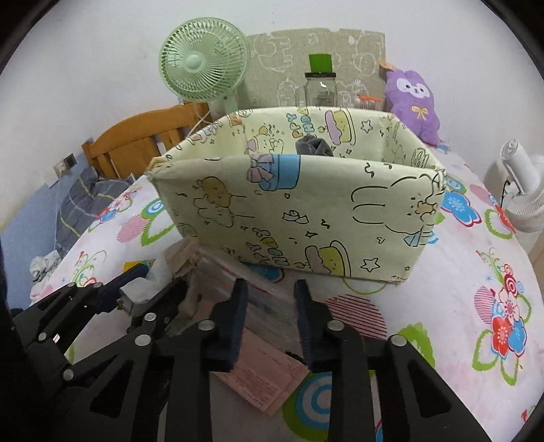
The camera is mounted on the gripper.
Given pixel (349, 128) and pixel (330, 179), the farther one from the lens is pixel (349, 128).
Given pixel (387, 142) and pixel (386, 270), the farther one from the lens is pixel (387, 142).
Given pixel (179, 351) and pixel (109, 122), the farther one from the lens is pixel (109, 122).
